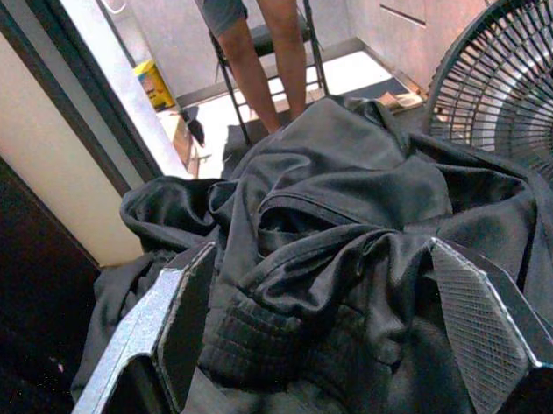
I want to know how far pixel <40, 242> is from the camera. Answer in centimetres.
28.0 centimetres
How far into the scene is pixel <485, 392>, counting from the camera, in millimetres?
81 millimetres
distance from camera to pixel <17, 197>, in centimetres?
27.1 centimetres
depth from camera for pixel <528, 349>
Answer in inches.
2.7 inches
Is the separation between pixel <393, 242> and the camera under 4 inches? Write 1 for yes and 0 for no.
0
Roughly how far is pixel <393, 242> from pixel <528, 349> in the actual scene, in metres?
0.104 metres
